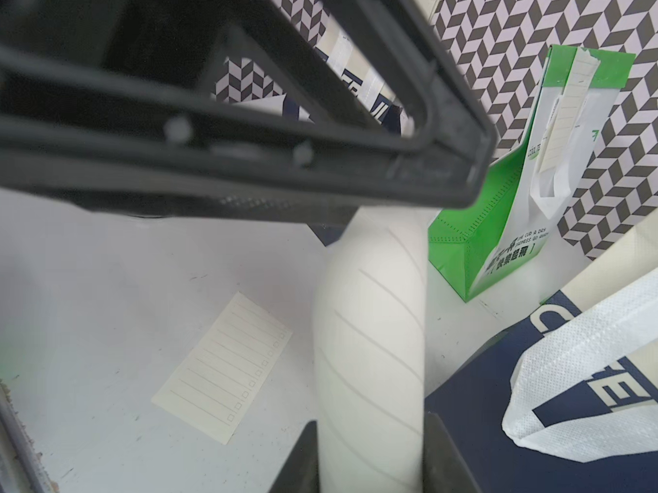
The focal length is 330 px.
Estimate the camera's range to the spot at (510, 57).
544 mm.
For my depth test, please say which of the spot at (557, 121) and the spot at (537, 226) is the farther object.
The spot at (537, 226).
depth of the spot at (536, 181)
358 mm.
How far is the spot at (80, 339) from where the picture was taken?
290 mm.
